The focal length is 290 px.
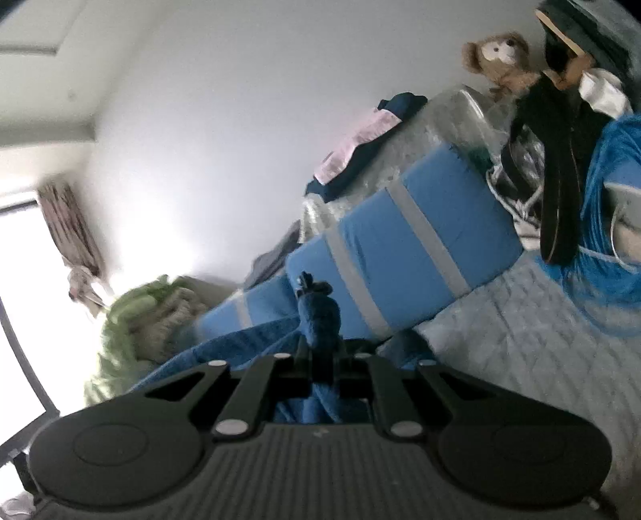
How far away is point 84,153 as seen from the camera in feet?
4.700

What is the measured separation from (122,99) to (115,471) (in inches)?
73.88

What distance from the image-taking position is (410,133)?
29.05 inches

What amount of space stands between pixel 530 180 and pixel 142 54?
1801 millimetres

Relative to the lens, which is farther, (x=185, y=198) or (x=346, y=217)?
(x=185, y=198)

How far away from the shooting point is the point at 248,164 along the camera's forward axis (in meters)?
1.110

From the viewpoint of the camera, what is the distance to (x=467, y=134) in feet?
2.232

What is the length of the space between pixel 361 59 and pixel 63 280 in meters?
1.956

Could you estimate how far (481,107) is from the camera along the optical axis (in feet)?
2.066

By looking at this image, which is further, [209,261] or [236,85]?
[209,261]

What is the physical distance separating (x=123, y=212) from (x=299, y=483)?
1805 mm

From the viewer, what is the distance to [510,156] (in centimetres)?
48.8

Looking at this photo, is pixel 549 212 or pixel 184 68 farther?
pixel 184 68

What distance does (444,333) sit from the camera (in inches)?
21.48

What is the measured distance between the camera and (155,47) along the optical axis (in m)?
1.054

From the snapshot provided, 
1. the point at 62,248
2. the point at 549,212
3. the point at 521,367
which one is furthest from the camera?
the point at 62,248

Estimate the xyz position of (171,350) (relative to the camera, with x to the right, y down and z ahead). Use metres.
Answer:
(-0.575, 0.319, 1.041)

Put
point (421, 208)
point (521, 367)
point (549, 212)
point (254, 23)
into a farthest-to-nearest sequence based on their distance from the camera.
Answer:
point (254, 23) → point (421, 208) → point (549, 212) → point (521, 367)

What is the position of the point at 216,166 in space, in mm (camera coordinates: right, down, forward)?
(-430, -433, 1158)

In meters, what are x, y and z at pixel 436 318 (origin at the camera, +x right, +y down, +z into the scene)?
(0.263, 0.111, 0.627)

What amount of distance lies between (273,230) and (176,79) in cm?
89.0

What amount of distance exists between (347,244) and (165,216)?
3.364ft

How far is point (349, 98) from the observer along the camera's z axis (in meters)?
0.913
